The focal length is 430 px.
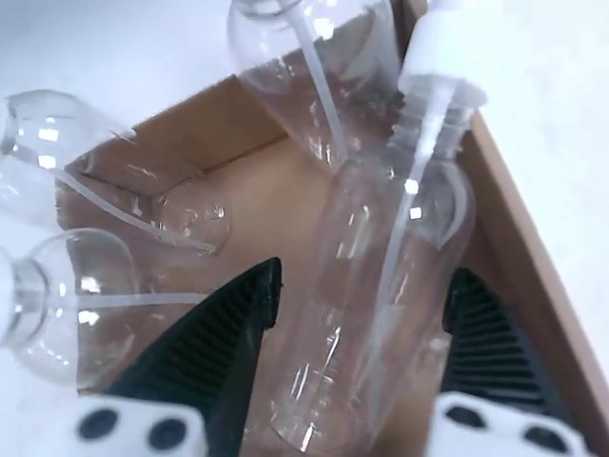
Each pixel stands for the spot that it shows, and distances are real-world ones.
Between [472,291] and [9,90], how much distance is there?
0.339 meters

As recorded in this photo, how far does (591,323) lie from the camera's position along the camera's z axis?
0.149 m

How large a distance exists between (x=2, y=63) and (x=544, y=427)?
1.302 ft

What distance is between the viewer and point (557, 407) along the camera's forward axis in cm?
8.0

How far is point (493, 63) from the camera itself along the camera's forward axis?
0.184 m

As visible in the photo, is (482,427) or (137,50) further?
(137,50)

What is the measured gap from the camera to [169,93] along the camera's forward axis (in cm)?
24.7

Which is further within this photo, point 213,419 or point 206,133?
point 206,133

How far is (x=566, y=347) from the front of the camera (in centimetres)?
10.7

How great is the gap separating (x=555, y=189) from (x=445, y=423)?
0.398 feet

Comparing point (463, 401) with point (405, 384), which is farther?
point (405, 384)

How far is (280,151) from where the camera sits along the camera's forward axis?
0.219 meters

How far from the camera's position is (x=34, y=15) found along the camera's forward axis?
0.319 metres

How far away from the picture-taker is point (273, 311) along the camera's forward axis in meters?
0.134

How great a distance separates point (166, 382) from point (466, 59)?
101 millimetres

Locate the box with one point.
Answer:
(520,247)

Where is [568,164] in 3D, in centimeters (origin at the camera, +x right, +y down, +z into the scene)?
(9.7, -2.4, 16.3)

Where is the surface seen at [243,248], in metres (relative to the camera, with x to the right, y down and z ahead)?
(-0.035, 0.010, 0.209)
